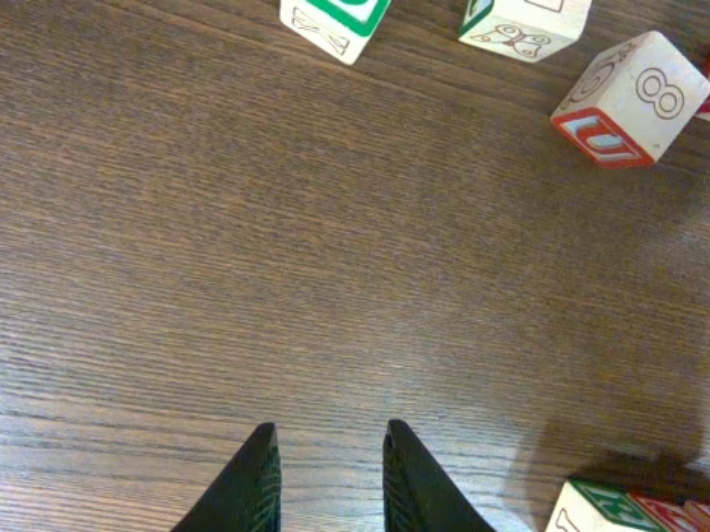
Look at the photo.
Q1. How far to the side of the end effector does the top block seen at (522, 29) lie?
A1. 0.060 m right

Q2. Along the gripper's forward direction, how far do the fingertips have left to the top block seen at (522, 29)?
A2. roughly 0.104 m

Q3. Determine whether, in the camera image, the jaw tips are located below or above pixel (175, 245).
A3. below

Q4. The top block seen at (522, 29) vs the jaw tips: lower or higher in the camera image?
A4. higher

